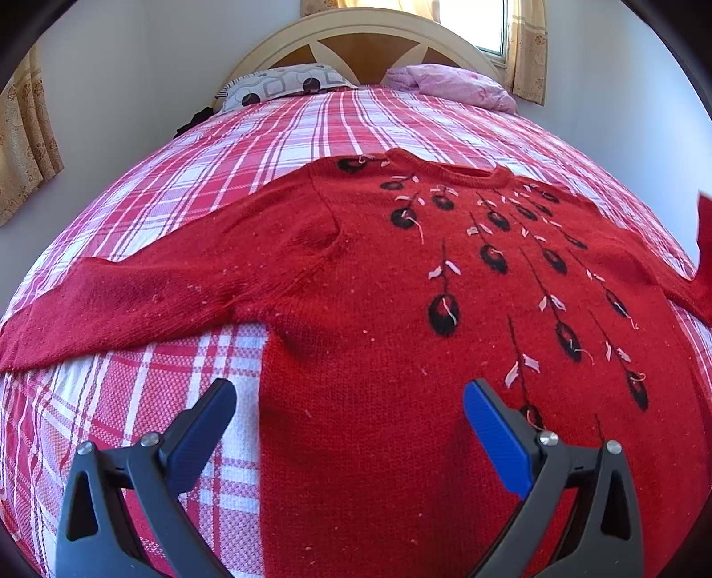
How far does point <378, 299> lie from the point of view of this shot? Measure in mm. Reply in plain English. Measured from the camera, point <378, 299> is 151mm away.
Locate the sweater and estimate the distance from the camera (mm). <401, 311>, 145mm
